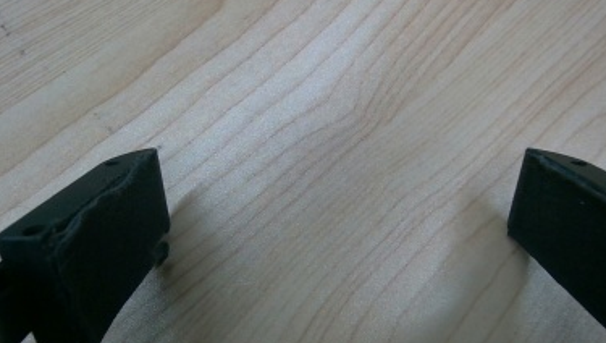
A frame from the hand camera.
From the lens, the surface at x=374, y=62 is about 11.6 cm away.
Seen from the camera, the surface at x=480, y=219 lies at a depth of 9.5 cm.
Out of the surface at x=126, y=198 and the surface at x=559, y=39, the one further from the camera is the surface at x=559, y=39.
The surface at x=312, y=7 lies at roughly 12.5 cm from the camera.
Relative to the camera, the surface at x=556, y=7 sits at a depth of 12.3 cm.
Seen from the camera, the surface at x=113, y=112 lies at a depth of 10.9 cm.
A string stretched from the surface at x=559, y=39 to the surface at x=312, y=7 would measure 8.7 cm.
